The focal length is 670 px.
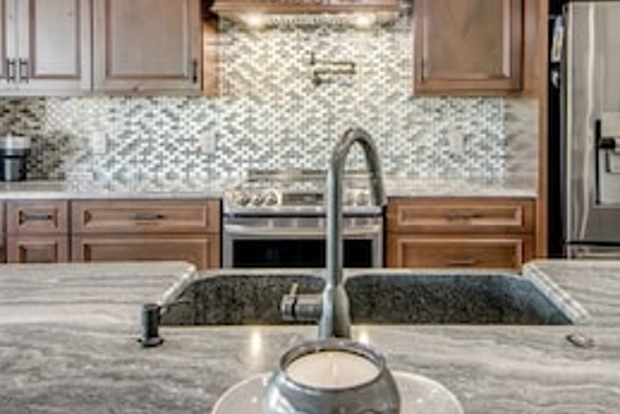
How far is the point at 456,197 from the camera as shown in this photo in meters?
3.05

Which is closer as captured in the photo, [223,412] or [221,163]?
[223,412]

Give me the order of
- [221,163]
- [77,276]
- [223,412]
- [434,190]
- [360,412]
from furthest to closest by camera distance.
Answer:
[221,163]
[434,190]
[77,276]
[223,412]
[360,412]

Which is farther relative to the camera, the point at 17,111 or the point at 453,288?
the point at 17,111

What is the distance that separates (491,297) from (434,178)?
77.1 inches

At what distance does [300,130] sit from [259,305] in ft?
6.88

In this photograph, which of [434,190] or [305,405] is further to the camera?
[434,190]

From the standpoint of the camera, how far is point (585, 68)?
276cm

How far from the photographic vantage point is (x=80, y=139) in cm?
374

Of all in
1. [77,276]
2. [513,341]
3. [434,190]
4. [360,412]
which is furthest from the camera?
[434,190]

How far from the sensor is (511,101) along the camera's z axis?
3477 mm

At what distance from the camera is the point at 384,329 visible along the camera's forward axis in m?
1.27

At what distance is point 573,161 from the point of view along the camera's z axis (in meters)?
2.84

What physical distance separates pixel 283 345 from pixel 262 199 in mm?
1993

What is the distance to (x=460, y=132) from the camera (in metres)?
3.57

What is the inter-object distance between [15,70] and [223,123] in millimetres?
1050

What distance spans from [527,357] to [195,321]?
31.5 inches

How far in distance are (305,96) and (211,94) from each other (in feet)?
1.66

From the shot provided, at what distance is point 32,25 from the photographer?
328cm

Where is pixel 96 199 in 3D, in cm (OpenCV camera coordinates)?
(-96, -5, 316)

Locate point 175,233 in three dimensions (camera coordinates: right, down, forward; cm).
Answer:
(-60, 10, 316)

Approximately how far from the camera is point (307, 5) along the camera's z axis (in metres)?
3.01

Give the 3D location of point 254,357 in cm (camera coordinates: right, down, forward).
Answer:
(-9, 24, 117)
